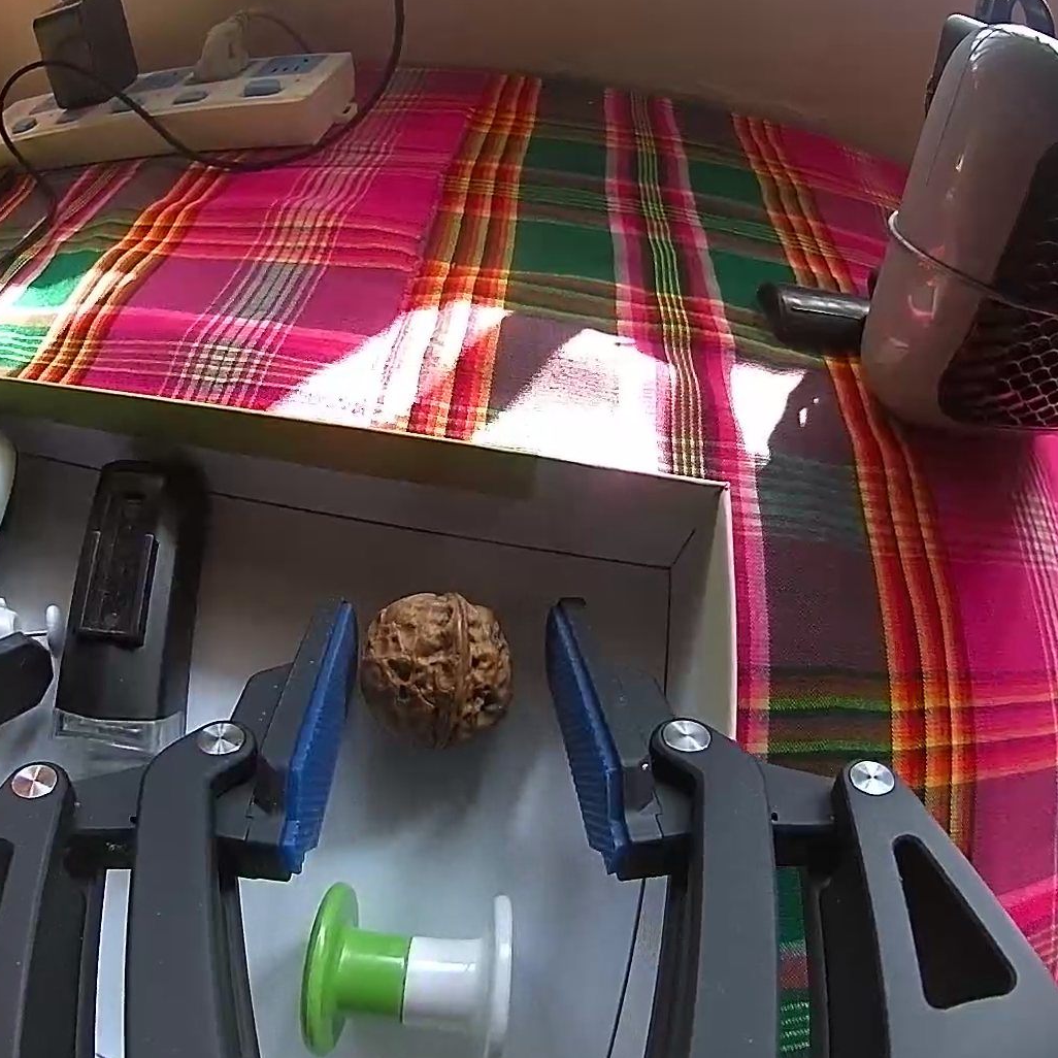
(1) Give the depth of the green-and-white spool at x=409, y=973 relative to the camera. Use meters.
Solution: Around 0.073 meters.
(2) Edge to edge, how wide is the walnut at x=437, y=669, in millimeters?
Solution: 28 millimeters or so.
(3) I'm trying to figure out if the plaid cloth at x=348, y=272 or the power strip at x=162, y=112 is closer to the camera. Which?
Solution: Looks like the plaid cloth.
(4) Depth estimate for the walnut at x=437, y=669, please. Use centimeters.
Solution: I'd say 10.5 centimeters.
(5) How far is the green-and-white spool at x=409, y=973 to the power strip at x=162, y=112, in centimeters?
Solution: I'd say 34.0 centimeters.
